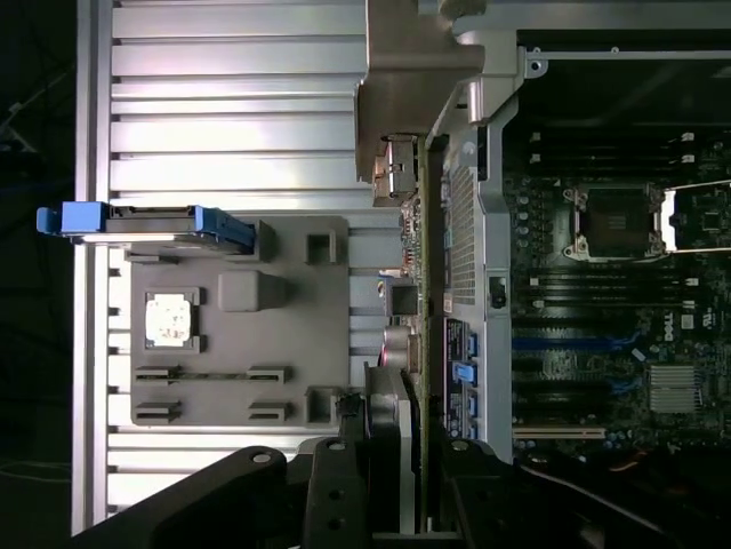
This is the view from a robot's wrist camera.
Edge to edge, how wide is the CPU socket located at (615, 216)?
I'd say 8 centimetres.

